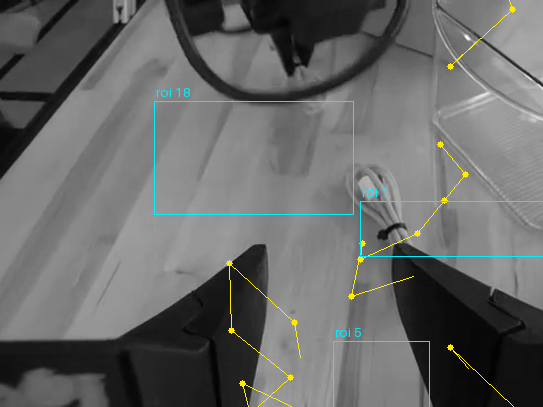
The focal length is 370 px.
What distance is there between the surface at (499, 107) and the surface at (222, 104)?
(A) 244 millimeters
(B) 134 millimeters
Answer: A
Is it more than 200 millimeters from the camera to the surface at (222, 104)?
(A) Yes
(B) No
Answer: A
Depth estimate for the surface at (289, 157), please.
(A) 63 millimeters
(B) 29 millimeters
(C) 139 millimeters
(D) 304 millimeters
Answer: D
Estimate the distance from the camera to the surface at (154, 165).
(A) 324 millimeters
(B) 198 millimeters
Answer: A
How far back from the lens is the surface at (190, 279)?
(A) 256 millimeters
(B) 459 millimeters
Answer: A
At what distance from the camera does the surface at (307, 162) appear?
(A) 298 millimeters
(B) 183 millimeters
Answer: A
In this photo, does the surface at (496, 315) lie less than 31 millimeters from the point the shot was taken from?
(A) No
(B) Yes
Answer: A
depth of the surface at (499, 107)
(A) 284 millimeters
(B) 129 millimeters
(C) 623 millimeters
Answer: A
